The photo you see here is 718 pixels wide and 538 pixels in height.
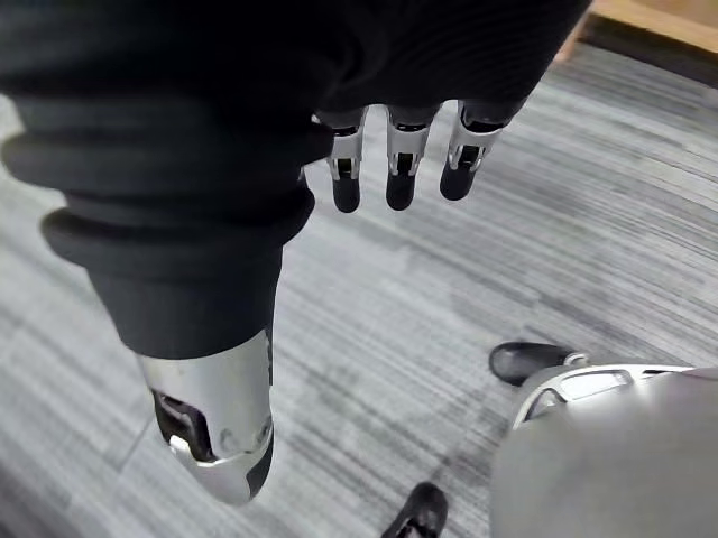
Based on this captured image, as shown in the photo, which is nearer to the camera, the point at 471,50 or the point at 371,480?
the point at 471,50

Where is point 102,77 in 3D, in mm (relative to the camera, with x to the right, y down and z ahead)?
(-31, -25, 41)

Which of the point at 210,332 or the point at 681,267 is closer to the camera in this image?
the point at 210,332

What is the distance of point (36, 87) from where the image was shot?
4.3 cm

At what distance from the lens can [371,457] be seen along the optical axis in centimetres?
54.2

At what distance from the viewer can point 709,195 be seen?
0.573 meters

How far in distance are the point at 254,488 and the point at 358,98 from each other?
110 mm

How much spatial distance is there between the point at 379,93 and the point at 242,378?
7.7cm

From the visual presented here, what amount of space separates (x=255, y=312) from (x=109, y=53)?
1.83 inches

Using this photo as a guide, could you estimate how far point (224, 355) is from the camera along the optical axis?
0.071m

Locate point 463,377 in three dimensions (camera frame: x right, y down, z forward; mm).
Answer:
(185, 155, 551)

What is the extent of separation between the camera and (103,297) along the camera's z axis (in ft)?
0.211

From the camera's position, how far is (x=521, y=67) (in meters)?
0.079

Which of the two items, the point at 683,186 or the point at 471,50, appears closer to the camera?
the point at 471,50

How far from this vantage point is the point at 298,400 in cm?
57.9

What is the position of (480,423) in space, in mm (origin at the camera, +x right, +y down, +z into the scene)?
(204, 221, 530)

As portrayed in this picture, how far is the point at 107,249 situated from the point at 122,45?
0.030m

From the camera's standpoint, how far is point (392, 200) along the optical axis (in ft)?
0.652

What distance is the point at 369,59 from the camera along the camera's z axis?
0.064 meters

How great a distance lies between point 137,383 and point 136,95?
2.349 ft

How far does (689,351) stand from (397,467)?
479 mm
